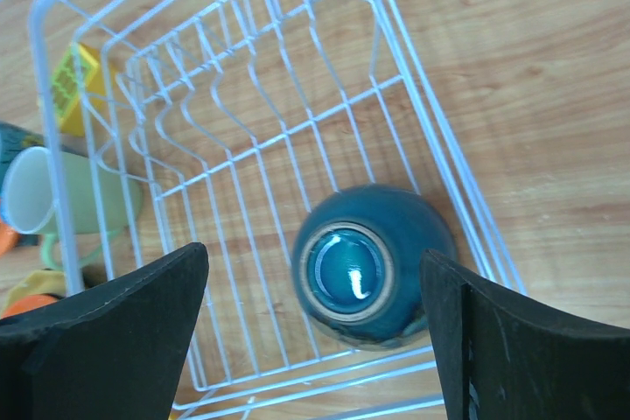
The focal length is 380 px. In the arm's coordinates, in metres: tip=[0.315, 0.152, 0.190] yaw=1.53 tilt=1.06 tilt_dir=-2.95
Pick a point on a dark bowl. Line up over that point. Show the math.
Dark bowl: at (369, 229)
Going straight down, the gripper lands at: (369, 255)
Error right in the picture ≈ 0.000 m
Error up in the picture ≈ 0.016 m
Picture right, in the arm's axes = (cos(yaw), sin(yaw)) = (cos(1.53), sin(1.53)) = (0.041, 0.999)
Picture up, in the arm's axes = (-sin(yaw), cos(yaw)) = (-0.999, 0.041)
Move = error right × picture right + error up × picture up = 0.000 × (0.041, 0.999) + 0.016 × (-0.999, 0.041) = (-0.016, 0.001) m
Goal = tip + move = (0.315, 0.152) + (-0.016, 0.001) = (0.299, 0.153) m
Distance to move = √((-0.016)² + 0.001²) = 0.016 m
Lined up already (within 0.02 m)? 0.016 < 0.02, so yes
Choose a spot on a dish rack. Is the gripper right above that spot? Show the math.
Dish rack: at (271, 108)
Going straight down, the gripper lands at: (369, 255)
Error right in the picture ≈ -0.116 m
Error up in the picture ≈ 0.140 m
Picture right, in the arm's axes = (cos(yaw), sin(yaw)) = (cos(1.53), sin(1.53)) = (0.041, 0.999)
Picture up, in the arm's axes = (-sin(yaw), cos(yaw)) = (-0.999, 0.041)
Move = error right × picture right + error up × picture up = -0.116 × (0.041, 0.999) + 0.140 × (-0.999, 0.041) = (-0.145, -0.110) m
Goal = tip + move = (0.315, 0.152) + (-0.145, -0.110) = (0.170, 0.042) m
Distance to move = √((-0.145)² + (-0.110)²) = 0.182 m
Lined up (within 0.02 m)? 0.182 ≥ 0.02, so no
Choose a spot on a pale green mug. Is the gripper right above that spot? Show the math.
Pale green mug: at (27, 196)
Going straight down, the gripper lands at: (369, 255)
Error right in the picture ≈ -0.348 m
Error up in the picture ≈ 0.061 m
Picture right, in the arm's axes = (cos(yaw), sin(yaw)) = (cos(1.53), sin(1.53)) = (0.041, 0.999)
Picture up, in the arm's axes = (-sin(yaw), cos(yaw)) = (-0.999, 0.041)
Move = error right × picture right + error up × picture up = -0.348 × (0.041, 0.999) + 0.061 × (-0.999, 0.041) = (-0.075, -0.345) m
Goal = tip + move = (0.315, 0.152) + (-0.075, -0.345) = (0.240, -0.193) m
Distance to move = √((-0.075)² + (-0.345)²) = 0.353 m
Lined up (within 0.02 m)? 0.353 ≥ 0.02, so no
